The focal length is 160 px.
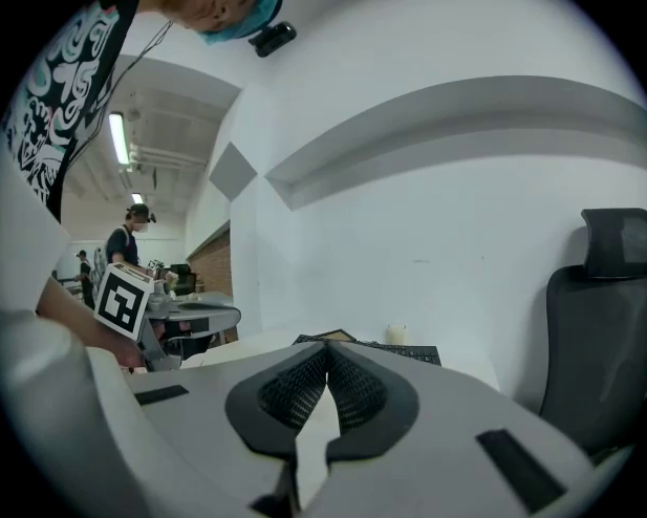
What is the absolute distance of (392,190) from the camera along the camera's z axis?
1.601 ft

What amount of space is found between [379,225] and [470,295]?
1.178 ft

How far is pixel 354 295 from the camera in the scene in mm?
596

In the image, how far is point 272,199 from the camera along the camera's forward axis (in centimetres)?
75.0

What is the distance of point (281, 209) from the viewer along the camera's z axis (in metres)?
0.786

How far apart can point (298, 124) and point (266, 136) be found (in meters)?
0.281

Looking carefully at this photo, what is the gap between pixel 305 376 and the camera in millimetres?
78

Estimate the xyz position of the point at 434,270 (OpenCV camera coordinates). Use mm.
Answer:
(331, 32, 414)

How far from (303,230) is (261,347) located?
1.803ft

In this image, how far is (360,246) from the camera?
0.577 meters

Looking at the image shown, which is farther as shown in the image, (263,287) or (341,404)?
(263,287)

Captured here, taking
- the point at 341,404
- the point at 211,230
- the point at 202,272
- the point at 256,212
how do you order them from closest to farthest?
the point at 341,404 → the point at 256,212 → the point at 211,230 → the point at 202,272

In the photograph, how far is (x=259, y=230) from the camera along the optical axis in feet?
2.305

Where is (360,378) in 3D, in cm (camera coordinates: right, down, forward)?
(1.8, 6.0, 6.8)

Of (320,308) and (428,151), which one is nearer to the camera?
(428,151)

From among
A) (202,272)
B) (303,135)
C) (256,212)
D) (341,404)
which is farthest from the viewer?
(202,272)

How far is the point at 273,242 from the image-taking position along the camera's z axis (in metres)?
0.750

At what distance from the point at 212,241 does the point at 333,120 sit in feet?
8.049

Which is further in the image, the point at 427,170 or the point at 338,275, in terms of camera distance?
the point at 338,275

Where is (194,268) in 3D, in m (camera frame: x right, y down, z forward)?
(-3.439, 0.252, 3.558)

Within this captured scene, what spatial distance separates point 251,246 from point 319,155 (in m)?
0.522

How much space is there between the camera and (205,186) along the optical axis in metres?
2.139

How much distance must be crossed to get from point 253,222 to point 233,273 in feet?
1.401
